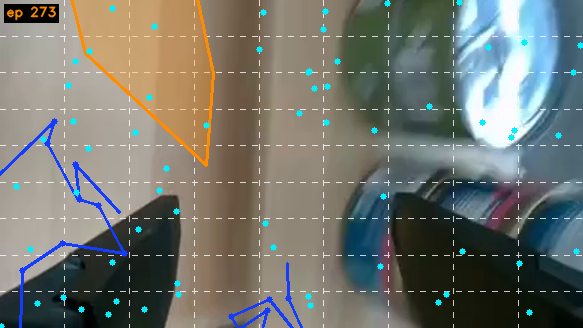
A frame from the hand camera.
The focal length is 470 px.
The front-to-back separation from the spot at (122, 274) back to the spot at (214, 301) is 0.19 meters.
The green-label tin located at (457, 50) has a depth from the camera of 0.18 meters.
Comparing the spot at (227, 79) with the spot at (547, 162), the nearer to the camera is the spot at (227, 79).
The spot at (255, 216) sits 0.22 meters from the camera.
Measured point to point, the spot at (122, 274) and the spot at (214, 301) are 0.20 meters apart.
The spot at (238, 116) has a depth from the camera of 0.25 meters.
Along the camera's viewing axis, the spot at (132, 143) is 0.22 meters out.
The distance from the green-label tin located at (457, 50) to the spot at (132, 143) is 0.15 meters.
